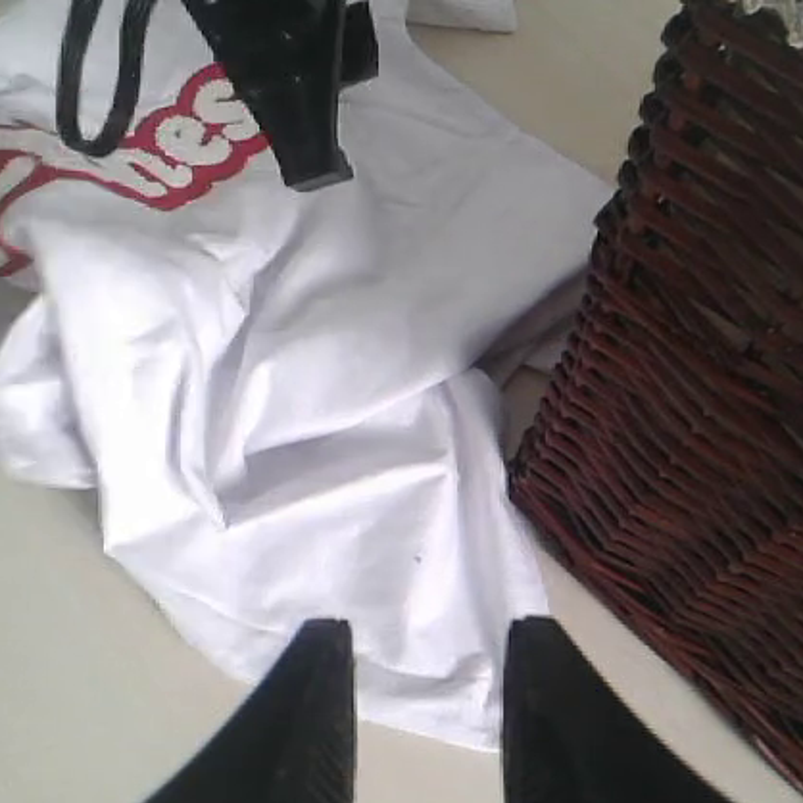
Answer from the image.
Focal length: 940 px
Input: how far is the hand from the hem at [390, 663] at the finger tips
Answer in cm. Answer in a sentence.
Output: Right now, the hem at [390, 663] is 33.8cm from the gripper tips.
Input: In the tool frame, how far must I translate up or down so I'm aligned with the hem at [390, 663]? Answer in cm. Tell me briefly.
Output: Go 18.9cm down.
